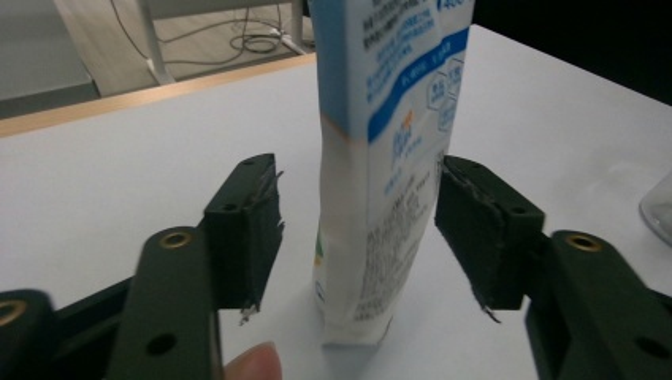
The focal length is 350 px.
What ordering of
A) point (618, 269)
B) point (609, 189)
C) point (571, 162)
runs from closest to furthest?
point (618, 269), point (609, 189), point (571, 162)

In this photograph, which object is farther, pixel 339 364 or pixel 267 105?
pixel 267 105

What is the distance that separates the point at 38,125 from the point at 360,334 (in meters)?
0.35

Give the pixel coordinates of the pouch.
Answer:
(389, 182)

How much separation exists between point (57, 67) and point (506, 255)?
1.66 meters

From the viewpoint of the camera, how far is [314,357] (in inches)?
7.15

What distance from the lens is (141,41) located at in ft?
5.85

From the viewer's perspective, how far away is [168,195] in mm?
250

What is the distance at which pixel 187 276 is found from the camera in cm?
6.4

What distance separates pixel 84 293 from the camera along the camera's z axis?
19.2 cm

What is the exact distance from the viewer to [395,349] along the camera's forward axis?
7.41 inches

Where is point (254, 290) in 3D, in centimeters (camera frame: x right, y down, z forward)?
(-2.0, 2.4, 8.2)

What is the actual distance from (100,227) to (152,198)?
0.121 feet

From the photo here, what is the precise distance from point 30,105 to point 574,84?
5.140ft

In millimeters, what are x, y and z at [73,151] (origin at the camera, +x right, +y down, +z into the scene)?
(-210, -32, 273)

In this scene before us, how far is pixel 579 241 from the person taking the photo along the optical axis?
2.83 inches

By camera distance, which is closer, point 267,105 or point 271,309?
point 271,309

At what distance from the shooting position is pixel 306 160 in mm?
293
